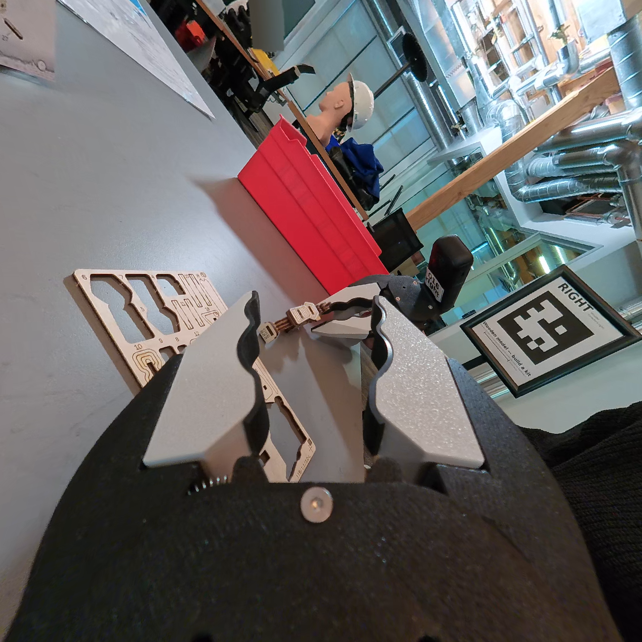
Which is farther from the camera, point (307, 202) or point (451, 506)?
point (307, 202)

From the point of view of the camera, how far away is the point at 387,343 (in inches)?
3.91

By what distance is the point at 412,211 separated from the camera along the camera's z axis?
8.924 feet

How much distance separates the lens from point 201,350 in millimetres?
93

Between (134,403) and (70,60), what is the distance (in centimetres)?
32.3

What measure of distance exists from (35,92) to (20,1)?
0.140ft

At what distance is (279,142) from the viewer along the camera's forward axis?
36.5 cm

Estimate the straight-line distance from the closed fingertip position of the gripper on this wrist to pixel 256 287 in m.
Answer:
0.142

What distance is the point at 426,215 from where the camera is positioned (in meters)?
2.689

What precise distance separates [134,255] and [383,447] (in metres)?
0.183

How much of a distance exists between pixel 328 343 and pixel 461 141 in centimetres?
592.9

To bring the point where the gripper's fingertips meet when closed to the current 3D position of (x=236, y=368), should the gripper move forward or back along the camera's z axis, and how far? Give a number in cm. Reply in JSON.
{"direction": "back", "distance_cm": 6.7}

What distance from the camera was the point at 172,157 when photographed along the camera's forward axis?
277 millimetres

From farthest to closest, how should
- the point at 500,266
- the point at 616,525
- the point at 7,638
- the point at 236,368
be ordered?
the point at 500,266 > the point at 616,525 > the point at 236,368 > the point at 7,638

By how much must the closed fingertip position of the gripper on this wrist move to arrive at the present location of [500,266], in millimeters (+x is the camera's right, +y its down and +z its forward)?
(2467, -730, 3558)

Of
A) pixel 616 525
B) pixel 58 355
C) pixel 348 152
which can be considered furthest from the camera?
pixel 348 152

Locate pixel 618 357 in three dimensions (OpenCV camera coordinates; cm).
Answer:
(260.7, 32.1, 236.1)

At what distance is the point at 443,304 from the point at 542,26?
4.480m

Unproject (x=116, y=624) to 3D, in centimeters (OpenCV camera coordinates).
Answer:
(-2.8, 4.2, 3.8)

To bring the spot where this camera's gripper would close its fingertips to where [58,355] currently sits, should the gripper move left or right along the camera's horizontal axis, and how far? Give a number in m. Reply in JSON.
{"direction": "left", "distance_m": 0.108}

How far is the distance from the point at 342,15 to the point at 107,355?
7.374 m

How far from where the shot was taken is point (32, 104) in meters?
0.169

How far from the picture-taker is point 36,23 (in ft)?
0.539

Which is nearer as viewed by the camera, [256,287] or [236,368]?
[236,368]

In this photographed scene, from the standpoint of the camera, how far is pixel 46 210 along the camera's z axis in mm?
140

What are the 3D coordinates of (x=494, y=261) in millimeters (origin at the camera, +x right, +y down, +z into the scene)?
(2387, -823, 3716)

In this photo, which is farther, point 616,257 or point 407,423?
point 616,257
